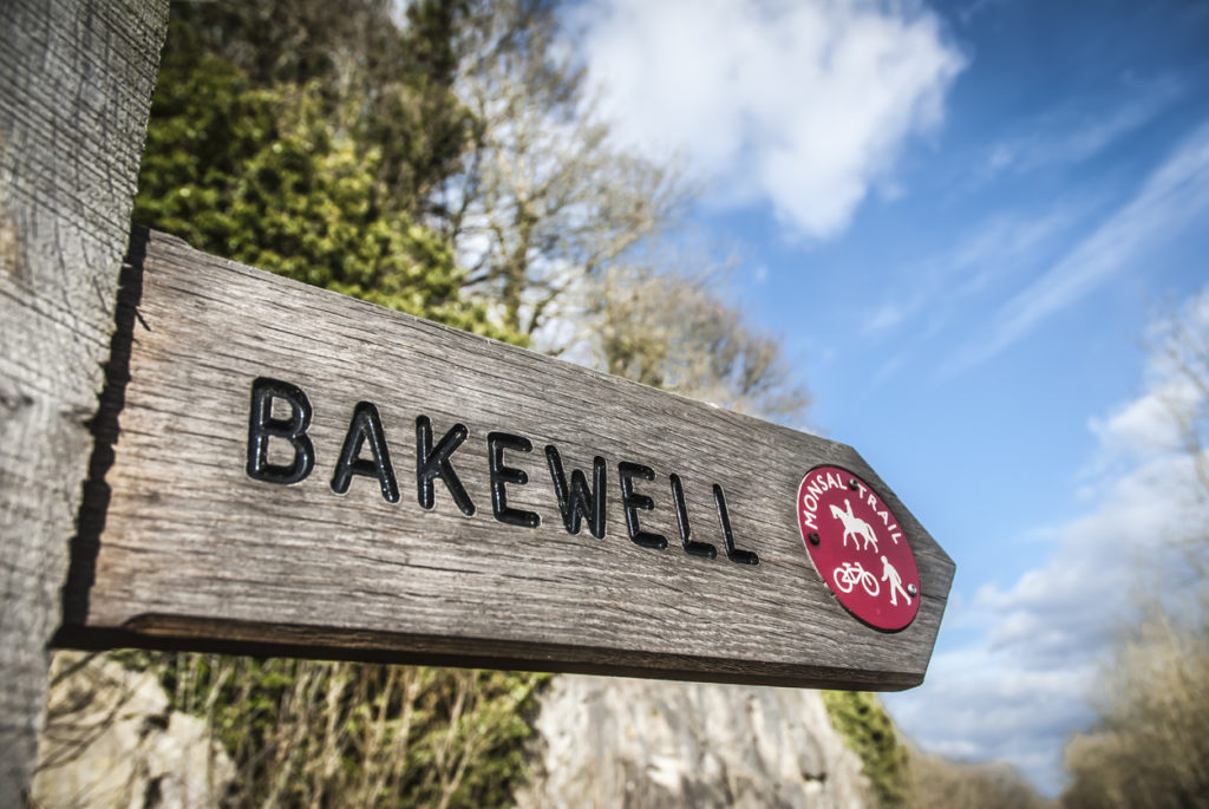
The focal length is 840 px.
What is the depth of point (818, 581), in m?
0.524
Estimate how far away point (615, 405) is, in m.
0.497
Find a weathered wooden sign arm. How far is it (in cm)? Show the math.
Pixel: (464, 502)
Endpoints: (102, 430), (942, 593)
Size in pixels = √((942 − 102)² + (593 − 430)²) = 856 px
Physical size ≈ 41.4 cm
Distance from the camera = focal length × physical size ÷ size in pixels = 840 × 41.4 ÷ 856 = 40.6 cm
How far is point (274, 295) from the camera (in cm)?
39.9
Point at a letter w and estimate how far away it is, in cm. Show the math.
Pixel: (580, 494)
Endpoints: (553, 444), (600, 539)
Size in pixels = √((600 − 553)² + (539 − 444)²) = 106 px
Physical size ≈ 5.6 cm
Distance from the camera = focal length × physical size ÷ size in pixels = 840 × 5.6 ÷ 106 = 44.4 cm
